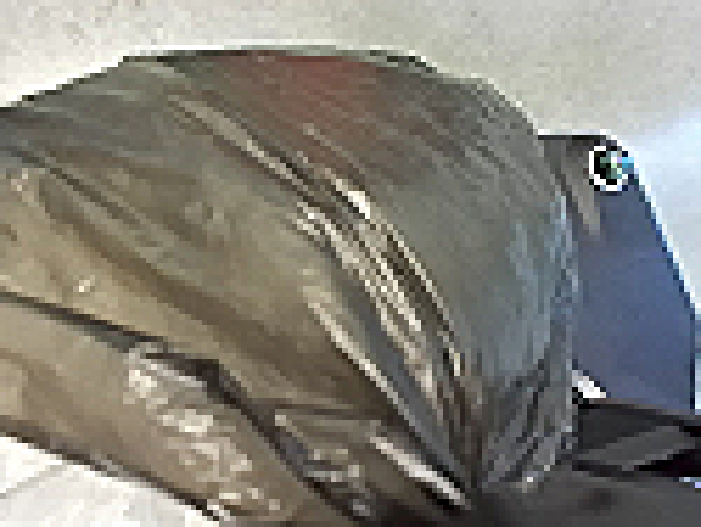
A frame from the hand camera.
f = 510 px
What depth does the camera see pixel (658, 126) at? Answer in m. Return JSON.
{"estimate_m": 1.104}
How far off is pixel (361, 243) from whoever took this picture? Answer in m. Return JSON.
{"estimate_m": 0.137}
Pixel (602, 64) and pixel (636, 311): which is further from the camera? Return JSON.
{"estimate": "pixel (602, 64)"}
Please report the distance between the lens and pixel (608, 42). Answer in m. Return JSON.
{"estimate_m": 1.095}
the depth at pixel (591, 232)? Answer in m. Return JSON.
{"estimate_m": 0.580}
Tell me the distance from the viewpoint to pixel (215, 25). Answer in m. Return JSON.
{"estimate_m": 0.793}
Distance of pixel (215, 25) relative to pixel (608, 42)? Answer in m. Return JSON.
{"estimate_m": 0.815}
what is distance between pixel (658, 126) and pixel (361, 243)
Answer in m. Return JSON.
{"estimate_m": 1.196}
